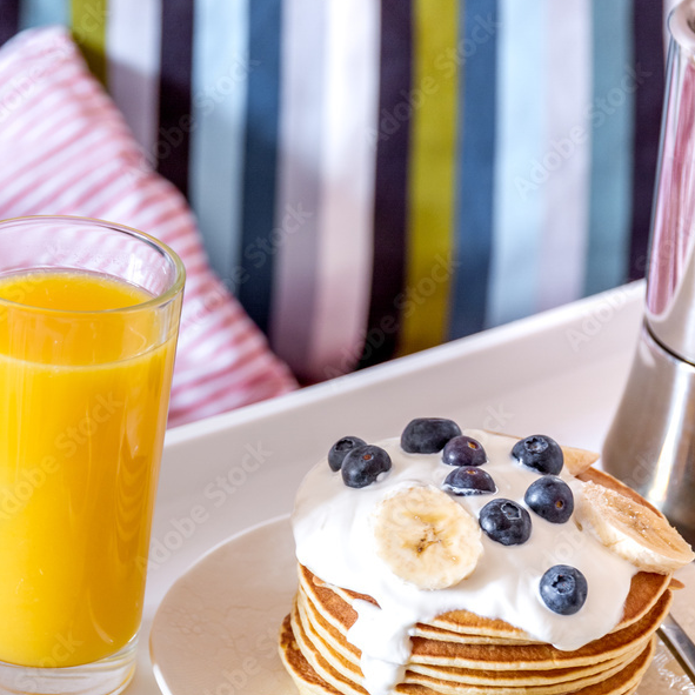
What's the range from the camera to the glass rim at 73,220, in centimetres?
Approximately 61.5 cm.
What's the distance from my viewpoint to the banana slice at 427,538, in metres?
0.576 m.
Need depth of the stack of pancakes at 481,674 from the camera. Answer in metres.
The depth is 0.579 m.
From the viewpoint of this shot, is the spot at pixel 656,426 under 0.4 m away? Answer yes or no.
No.
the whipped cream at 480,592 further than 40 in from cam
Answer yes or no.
No.
